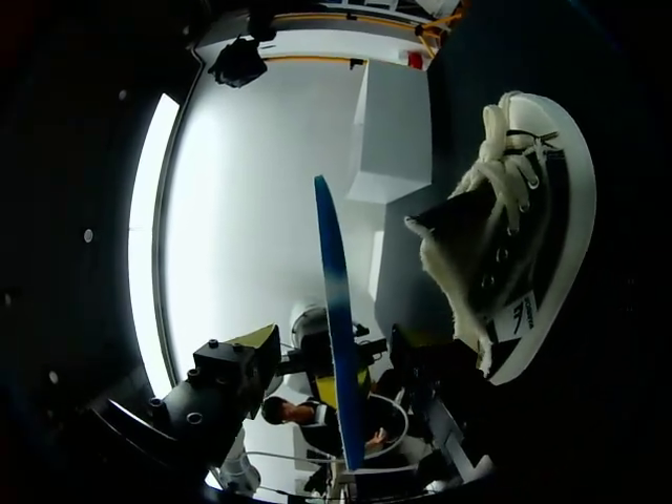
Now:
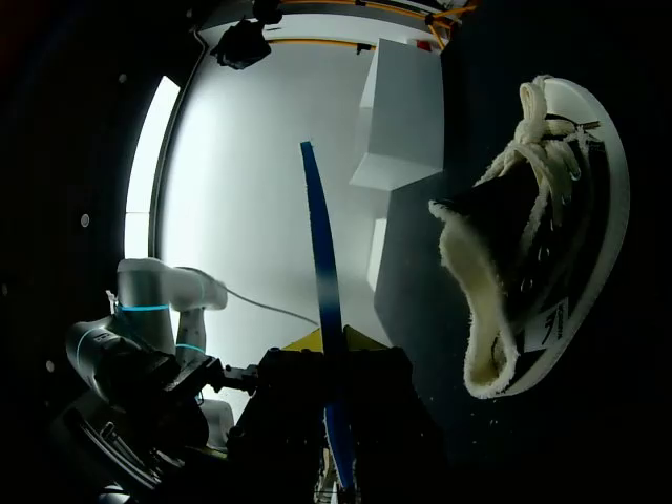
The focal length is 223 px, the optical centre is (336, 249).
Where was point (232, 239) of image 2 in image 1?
[235, 255]
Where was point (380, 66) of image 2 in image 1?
[370, 86]
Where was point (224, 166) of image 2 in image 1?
[224, 183]
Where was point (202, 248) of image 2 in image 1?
[205, 264]
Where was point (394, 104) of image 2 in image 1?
[384, 123]
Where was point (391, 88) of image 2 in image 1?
[380, 108]
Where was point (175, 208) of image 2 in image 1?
[178, 225]
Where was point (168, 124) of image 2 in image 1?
[169, 141]
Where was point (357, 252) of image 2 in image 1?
[358, 264]
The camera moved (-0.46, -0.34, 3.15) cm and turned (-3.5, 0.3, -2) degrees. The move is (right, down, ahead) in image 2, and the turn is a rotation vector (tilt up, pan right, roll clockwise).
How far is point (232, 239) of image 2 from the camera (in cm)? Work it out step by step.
Same point in image 1: (235, 255)
Lens distortion: too large to triangulate
Depth by eye ≈ 148.4 cm
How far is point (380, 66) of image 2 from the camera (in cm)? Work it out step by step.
Same point in image 1: (370, 86)
Lens distortion: too large to triangulate
Depth by eye ≈ 30.8 cm
